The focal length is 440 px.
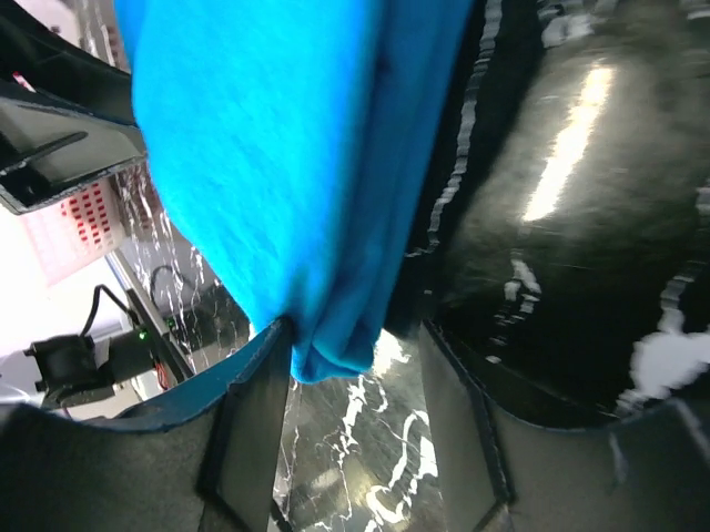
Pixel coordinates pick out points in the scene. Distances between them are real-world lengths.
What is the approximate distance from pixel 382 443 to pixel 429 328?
0.096 meters

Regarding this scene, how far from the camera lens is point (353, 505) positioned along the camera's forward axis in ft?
0.840

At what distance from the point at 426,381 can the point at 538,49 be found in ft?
0.313

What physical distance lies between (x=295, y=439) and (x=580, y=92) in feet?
0.898

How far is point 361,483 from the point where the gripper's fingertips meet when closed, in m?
0.132

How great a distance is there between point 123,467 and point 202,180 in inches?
4.65

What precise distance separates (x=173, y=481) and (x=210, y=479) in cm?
1.3

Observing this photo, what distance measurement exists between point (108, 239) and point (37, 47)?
34.3 centimetres

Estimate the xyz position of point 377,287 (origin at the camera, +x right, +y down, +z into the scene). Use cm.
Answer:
(0.6, 0.5, 14.1)

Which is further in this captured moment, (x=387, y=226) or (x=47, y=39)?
(x=47, y=39)

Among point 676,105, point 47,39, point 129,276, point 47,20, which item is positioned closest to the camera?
point 676,105

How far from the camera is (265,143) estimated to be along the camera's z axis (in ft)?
0.400

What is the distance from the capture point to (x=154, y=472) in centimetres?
5.3

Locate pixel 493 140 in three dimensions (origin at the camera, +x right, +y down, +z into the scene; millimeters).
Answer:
(34, -33, 110)

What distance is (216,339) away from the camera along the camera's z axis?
0.376 m

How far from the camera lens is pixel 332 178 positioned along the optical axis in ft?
0.365

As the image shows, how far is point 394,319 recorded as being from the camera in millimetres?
167

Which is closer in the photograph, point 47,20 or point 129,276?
point 47,20

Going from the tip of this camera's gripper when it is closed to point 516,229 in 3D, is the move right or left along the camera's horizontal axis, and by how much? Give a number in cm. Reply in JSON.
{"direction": "right", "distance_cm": 4.3}

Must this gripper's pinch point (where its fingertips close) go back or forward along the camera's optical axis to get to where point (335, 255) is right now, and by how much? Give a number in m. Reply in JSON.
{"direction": "back", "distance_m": 0.026}

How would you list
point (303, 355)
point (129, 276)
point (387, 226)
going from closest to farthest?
point (387, 226), point (303, 355), point (129, 276)

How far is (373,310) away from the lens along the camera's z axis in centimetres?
14.6

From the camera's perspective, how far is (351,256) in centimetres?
12.8

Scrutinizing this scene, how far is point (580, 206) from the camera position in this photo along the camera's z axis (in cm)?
9.9

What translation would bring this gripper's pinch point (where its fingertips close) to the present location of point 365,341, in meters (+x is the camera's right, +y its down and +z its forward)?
(0.004, 0.005, 0.002)

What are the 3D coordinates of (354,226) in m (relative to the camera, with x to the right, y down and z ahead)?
(-0.001, -0.012, 0.123)

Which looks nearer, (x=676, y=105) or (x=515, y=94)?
(x=676, y=105)
